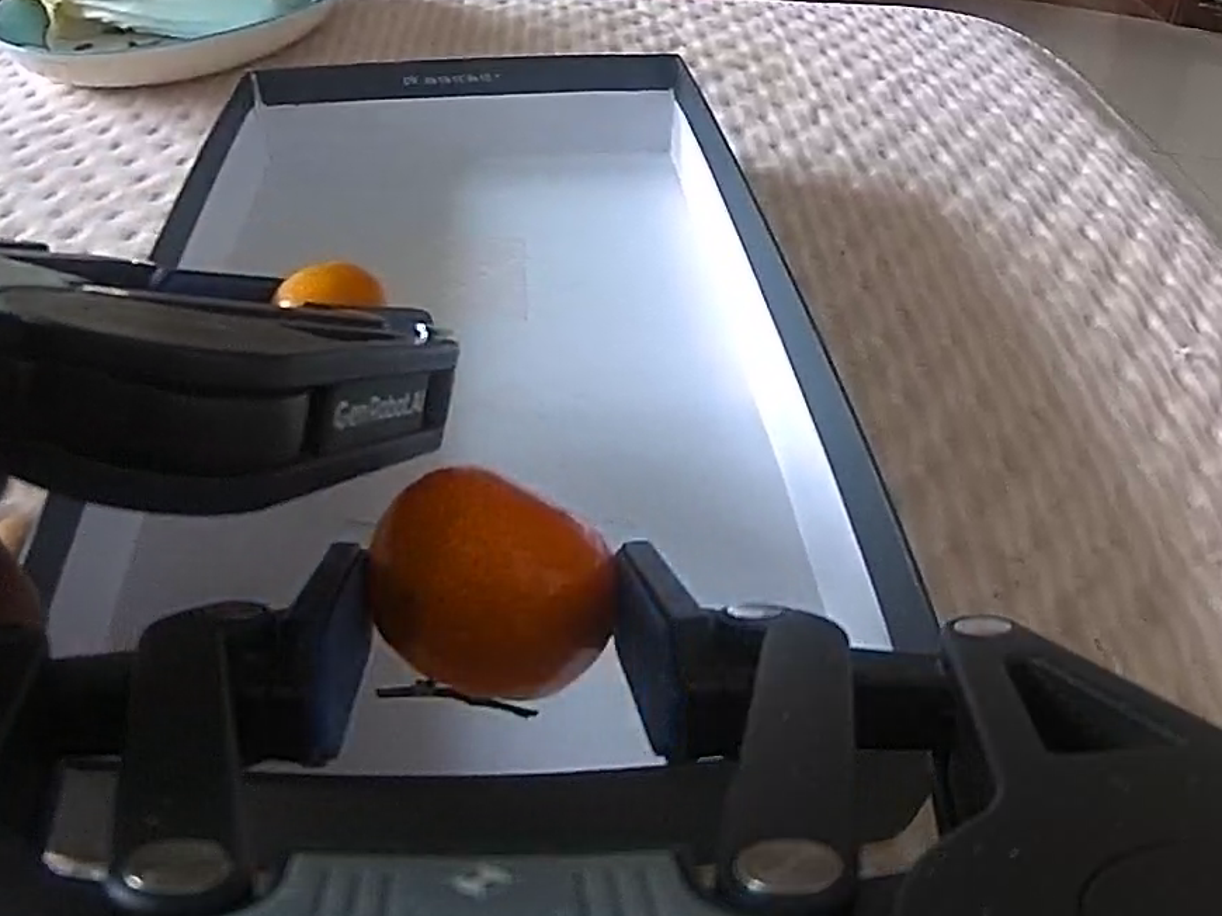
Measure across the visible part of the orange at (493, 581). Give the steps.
Physical span ≈ 2.6 cm
Endpoints: (438, 682), (539, 498)
Span in the image = √((539 − 438)² + (682 − 498)²) = 210 px
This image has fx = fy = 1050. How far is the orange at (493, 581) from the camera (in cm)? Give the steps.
Distance = focal length × physical span / span in the image = 1050 × 2.6 / 210 = 13.0 cm
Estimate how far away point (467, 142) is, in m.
0.408
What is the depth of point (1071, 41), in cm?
203.4
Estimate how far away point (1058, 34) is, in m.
2.055
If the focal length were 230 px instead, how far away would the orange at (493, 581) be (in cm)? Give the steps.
Distance = focal length × physical span / span in the image = 230 × 2.6 / 210 = 2.8 cm
